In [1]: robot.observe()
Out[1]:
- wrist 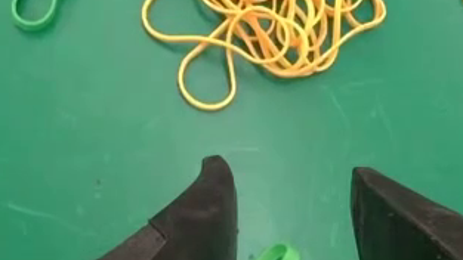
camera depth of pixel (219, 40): 23 cm.
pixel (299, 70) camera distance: 23 cm.
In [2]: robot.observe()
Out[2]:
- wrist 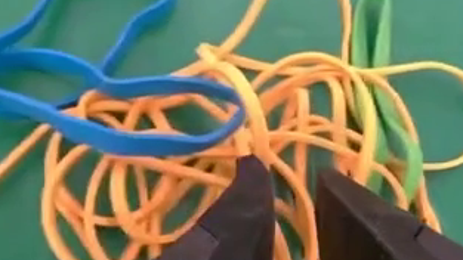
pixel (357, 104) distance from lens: 14 cm.
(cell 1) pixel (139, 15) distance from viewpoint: 24 cm.
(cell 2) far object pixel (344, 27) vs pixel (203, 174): Pixel (344, 27).
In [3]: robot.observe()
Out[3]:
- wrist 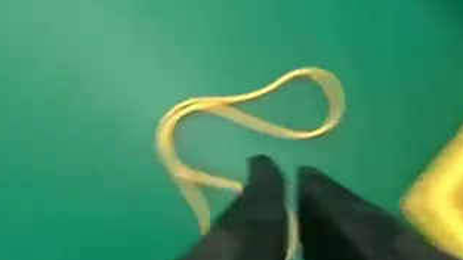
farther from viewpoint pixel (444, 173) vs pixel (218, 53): Pixel (218, 53).
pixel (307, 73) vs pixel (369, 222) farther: Pixel (307, 73).
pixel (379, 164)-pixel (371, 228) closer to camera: Pixel (371, 228).
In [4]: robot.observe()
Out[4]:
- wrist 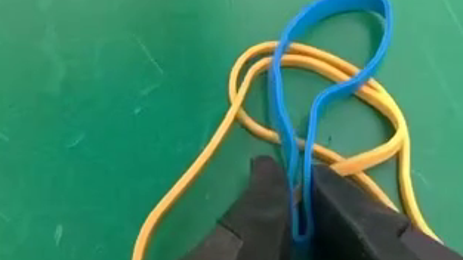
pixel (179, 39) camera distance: 13 cm.
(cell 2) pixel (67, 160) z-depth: 13 cm.
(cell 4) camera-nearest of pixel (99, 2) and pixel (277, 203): Pixel (277, 203).
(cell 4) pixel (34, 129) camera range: 12 cm.
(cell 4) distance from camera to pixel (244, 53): 13 cm.
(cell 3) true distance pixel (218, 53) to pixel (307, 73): 4 cm.
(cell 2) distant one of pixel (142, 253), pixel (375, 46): Pixel (375, 46).
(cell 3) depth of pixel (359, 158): 21 cm.
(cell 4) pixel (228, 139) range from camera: 12 cm.
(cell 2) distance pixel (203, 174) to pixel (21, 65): 6 cm.
